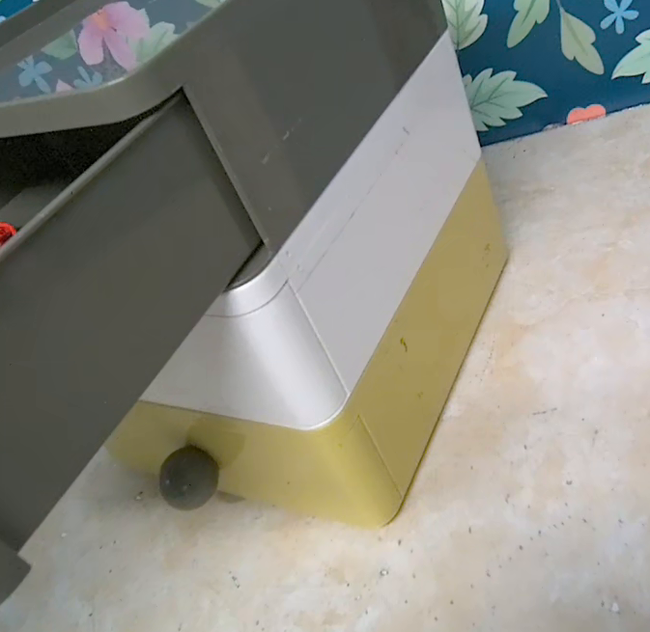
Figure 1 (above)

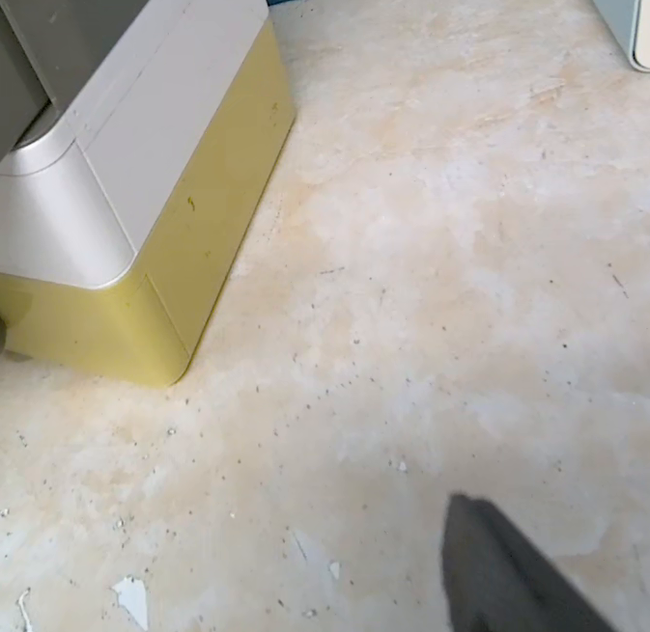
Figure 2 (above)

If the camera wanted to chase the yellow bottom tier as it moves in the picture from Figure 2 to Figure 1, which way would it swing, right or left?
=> Right
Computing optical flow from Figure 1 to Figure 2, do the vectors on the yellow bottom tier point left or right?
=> Left
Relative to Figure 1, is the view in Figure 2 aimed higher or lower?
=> Lower
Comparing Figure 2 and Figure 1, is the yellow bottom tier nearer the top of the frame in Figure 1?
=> No
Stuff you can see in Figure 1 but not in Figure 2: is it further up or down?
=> Up
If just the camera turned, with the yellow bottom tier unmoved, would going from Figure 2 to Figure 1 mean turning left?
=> Yes
